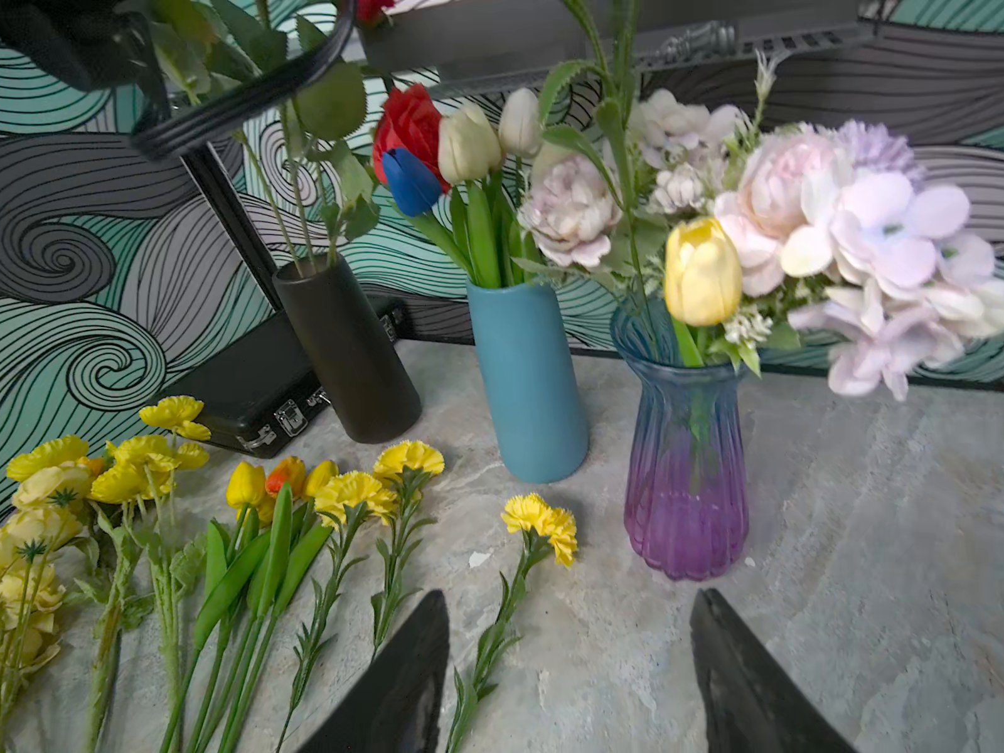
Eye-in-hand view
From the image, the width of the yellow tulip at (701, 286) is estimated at 3.0 centimeters.
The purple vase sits 31.0 centimeters from the camera.
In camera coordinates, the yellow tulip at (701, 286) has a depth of 17.1 centimeters.
